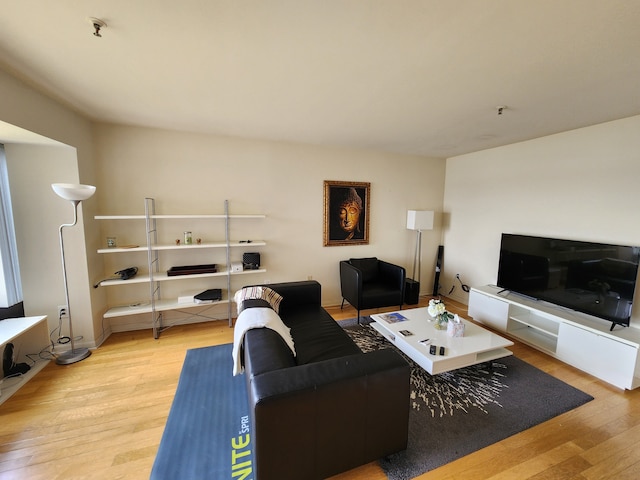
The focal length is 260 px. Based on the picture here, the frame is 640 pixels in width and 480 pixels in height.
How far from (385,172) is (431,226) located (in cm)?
114

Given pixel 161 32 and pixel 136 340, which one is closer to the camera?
pixel 161 32

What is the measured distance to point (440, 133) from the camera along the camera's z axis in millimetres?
3004

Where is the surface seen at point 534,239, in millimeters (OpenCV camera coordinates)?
(2517, -6, 3000)

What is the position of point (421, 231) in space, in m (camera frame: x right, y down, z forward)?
(1.76, -0.15, 4.42)

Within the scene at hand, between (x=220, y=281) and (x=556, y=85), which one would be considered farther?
(x=220, y=281)

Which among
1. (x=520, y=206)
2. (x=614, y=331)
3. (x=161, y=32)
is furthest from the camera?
(x=520, y=206)

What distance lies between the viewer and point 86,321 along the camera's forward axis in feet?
8.91

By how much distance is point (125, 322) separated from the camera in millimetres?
3168

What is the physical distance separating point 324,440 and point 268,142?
3.27 m

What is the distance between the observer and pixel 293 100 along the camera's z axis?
7.13ft

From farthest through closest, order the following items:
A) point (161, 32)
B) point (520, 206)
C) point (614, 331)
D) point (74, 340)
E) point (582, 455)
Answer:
point (520, 206) → point (74, 340) → point (614, 331) → point (582, 455) → point (161, 32)

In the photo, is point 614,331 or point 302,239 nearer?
point 614,331

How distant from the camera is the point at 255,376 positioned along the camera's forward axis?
1277mm

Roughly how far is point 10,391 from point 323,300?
3233mm

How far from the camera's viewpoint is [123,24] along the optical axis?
4.22ft

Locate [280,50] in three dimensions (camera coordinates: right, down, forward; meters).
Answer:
(-0.23, -1.10, 1.49)

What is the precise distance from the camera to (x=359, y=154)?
3.94m

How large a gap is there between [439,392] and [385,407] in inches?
40.8

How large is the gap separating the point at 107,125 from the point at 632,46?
436 centimetres

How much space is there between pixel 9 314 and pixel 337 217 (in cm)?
370

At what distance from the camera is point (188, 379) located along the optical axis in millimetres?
2287

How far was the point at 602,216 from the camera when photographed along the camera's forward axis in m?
2.61
